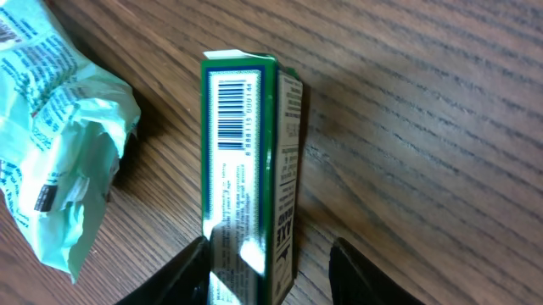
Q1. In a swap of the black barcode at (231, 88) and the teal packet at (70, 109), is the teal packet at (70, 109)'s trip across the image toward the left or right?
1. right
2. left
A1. 1

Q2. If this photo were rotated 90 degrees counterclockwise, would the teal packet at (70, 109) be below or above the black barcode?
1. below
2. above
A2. 1

